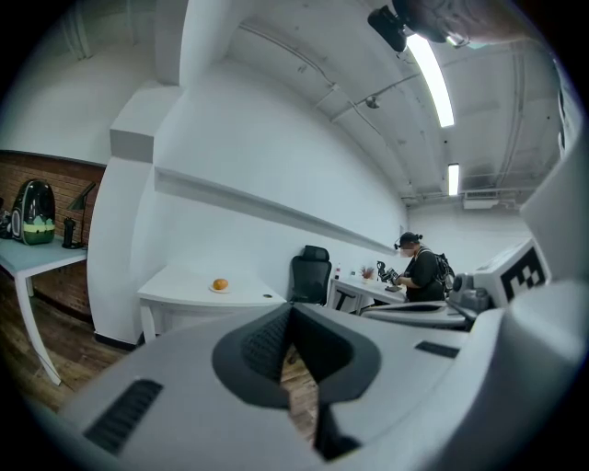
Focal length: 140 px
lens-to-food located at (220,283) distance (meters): 0.7
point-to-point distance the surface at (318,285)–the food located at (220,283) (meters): 1.1
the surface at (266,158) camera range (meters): 1.2
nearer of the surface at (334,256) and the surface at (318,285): surface at (318,285)
